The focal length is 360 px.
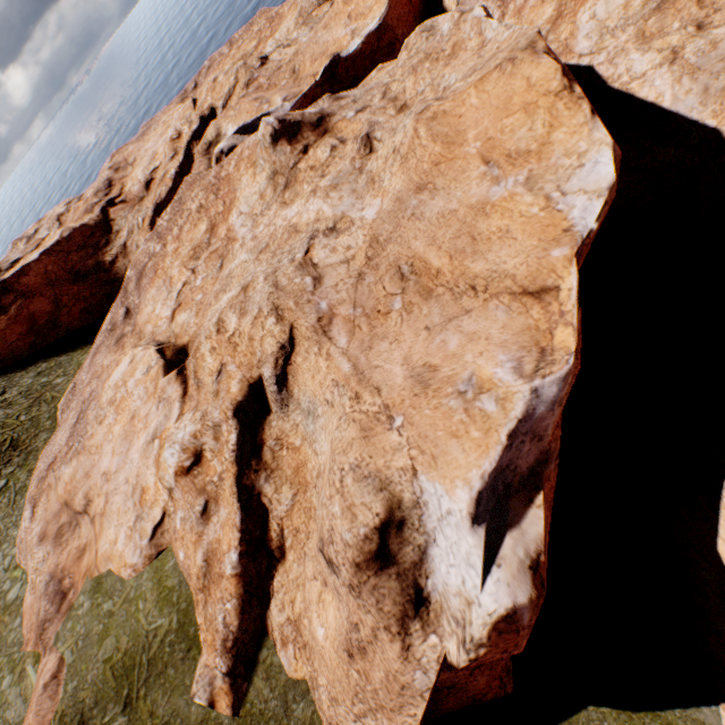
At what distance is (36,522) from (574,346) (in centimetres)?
2989

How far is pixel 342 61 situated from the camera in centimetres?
3356

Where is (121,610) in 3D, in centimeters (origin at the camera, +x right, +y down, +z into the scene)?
(-1124, 1155, 1692)

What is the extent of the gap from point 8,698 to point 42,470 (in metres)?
12.2

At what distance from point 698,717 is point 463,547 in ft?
28.3

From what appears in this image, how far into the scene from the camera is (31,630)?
58.9 ft

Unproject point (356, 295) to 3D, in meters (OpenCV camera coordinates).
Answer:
(-0.29, -3.17, 17.03)

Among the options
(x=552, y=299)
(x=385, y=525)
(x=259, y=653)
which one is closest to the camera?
(x=385, y=525)

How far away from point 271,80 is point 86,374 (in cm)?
3585

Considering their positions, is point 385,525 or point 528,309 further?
point 528,309

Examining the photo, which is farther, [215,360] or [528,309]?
[215,360]

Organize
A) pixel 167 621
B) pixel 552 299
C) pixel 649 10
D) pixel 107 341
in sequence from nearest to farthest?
pixel 552 299, pixel 167 621, pixel 649 10, pixel 107 341

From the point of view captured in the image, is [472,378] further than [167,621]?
No

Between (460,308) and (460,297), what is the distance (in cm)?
49

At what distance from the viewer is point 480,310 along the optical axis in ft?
46.1

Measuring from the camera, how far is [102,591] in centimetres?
1792

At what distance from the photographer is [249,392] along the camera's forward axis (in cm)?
1747

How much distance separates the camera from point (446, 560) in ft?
34.0

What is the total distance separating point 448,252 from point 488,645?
13.6 meters

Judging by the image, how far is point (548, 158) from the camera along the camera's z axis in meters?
14.6

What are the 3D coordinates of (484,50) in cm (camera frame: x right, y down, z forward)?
(687, -1761, 2045)

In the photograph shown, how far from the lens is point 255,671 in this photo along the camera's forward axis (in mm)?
14312

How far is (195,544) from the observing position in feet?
53.4
